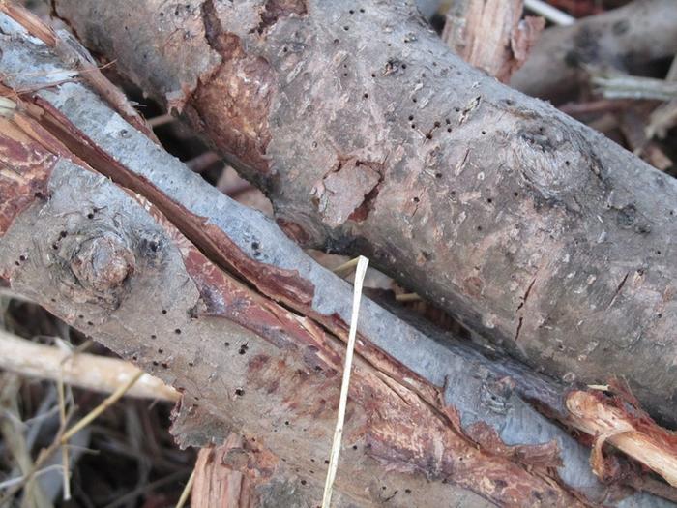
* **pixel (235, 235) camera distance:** 36.7 cm
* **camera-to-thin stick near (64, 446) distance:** 47.9 cm
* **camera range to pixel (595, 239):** 38.1 cm
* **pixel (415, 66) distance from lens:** 39.3 cm
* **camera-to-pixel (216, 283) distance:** 36.3 cm
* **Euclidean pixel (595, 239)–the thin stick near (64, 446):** 22.9 cm
